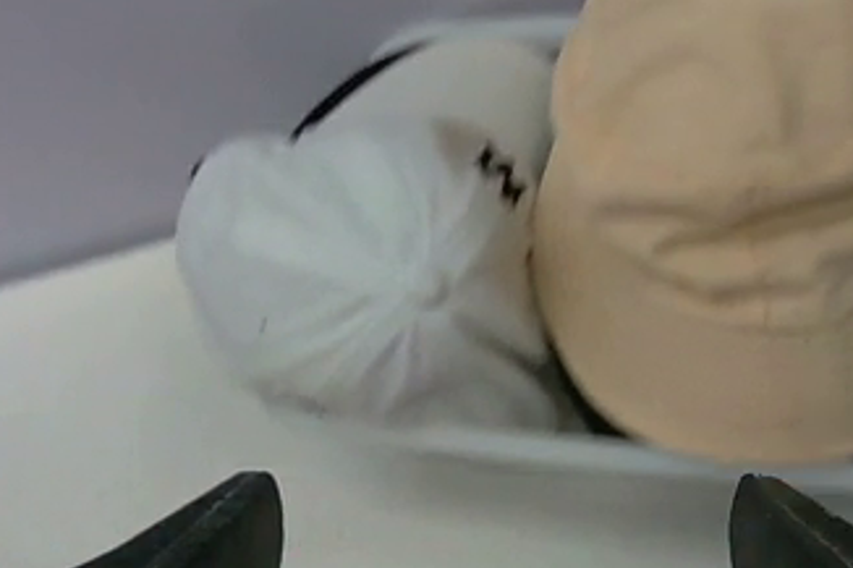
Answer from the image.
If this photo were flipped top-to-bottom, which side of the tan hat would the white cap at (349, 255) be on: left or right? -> left
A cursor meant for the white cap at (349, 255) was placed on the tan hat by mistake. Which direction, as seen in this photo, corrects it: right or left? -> left
